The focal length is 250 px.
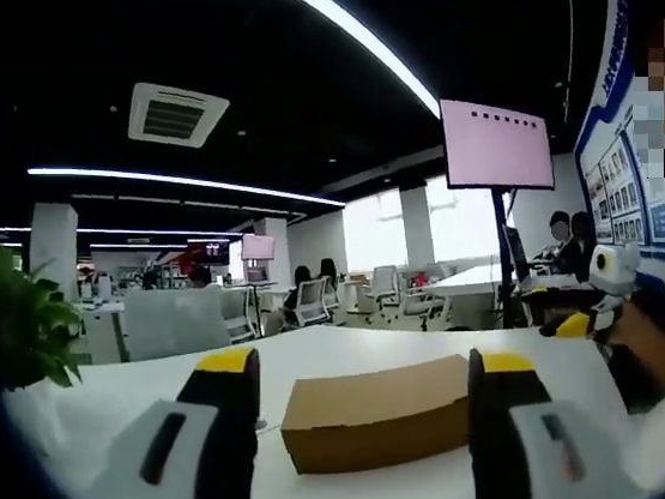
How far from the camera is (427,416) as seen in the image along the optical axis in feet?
0.792

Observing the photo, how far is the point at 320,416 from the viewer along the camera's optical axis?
271 mm

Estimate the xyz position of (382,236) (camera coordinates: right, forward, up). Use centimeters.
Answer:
(114.3, 565.6, 28.5)

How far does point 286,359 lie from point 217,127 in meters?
2.884

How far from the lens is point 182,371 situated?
0.624 m

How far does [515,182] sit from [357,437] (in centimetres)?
105.4

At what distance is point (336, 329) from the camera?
1.149 metres

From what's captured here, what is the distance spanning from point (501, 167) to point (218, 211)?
5.979 meters

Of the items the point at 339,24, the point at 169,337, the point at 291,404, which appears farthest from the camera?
the point at 339,24

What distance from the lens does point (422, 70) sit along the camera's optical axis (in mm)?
1953

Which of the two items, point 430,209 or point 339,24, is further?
point 430,209

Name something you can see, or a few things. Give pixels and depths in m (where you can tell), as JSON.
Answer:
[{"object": "potted plant", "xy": [17, 323]}, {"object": "white table", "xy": [354, 348], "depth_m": 0.823}, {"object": "shoe box", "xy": [376, 425], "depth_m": 0.242}]

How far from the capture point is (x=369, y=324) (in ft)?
14.350

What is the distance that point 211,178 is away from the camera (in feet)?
12.516

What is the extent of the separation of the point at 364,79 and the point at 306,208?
3922 mm

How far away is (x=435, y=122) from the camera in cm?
318.4

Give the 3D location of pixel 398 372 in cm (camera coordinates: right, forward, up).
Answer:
(10.6, 37.9, -20.9)
